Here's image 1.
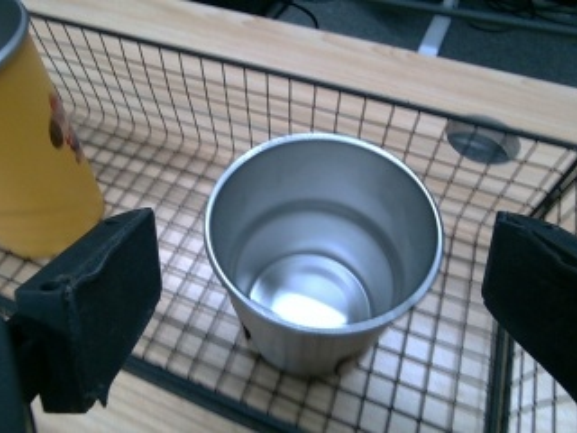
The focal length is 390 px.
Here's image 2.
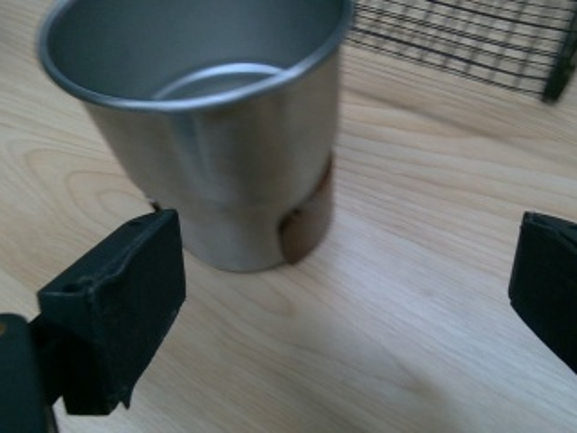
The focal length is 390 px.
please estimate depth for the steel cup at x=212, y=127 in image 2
The range from the camera to the steel cup at x=212, y=127 in image 2 is 0.082 m.
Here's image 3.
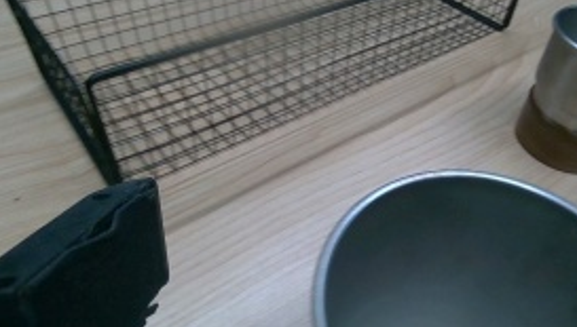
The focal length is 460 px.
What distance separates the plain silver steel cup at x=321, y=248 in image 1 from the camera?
Measured from the camera, the plain silver steel cup at x=321, y=248 in image 1 is 0.204 m away.
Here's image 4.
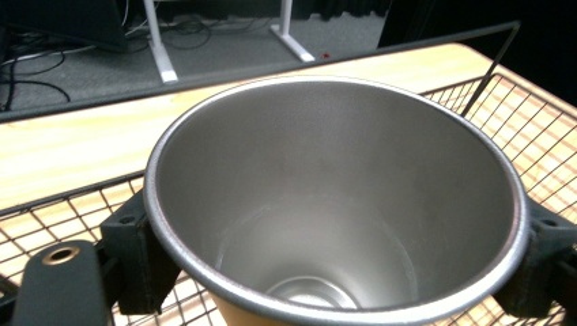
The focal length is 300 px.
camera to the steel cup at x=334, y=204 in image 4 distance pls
From where the picture was taken, the steel cup at x=334, y=204 in image 4 is about 0.130 m away.
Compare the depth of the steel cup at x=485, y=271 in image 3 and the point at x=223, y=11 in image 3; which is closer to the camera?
In the depth comparison of the steel cup at x=485, y=271 in image 3 and the point at x=223, y=11 in image 3, the closer one is the steel cup at x=485, y=271 in image 3.
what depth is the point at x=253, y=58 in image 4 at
By my estimate, the point at x=253, y=58 in image 4 is 1.591 m from the camera.
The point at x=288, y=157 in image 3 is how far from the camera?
The point at x=288, y=157 in image 3 sits 0.298 m from the camera.
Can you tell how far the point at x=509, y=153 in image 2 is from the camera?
The distance from the camera to the point at x=509, y=153 in image 2 comes out to 0.174 m.
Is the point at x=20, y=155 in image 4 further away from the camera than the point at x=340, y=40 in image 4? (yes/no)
No.
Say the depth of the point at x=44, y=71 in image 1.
Along the camera's viewing axis, the point at x=44, y=71 in image 1 is 0.167 m out.
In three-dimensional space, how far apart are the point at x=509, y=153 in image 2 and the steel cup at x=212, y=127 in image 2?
The 3D distance between the point at x=509, y=153 in image 2 and the steel cup at x=212, y=127 in image 2 comes to 0.149 m.
